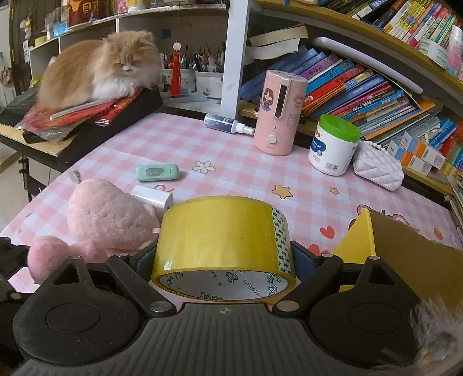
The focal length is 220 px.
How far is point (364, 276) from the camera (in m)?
0.066
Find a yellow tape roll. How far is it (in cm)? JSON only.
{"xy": [222, 248], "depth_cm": 9.1}
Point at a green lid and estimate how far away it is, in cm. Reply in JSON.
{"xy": [338, 127], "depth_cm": 35.3}
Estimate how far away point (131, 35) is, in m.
0.369
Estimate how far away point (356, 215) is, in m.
0.320
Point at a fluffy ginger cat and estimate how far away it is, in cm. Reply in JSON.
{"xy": [110, 67], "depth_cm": 39.3}
